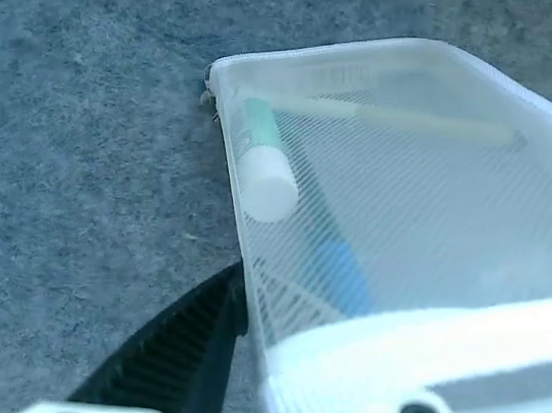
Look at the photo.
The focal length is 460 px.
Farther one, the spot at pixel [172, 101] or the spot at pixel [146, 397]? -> the spot at pixel [172, 101]
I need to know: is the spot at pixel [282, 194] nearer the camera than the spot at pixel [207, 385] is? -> no
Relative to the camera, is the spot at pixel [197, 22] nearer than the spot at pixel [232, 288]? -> no
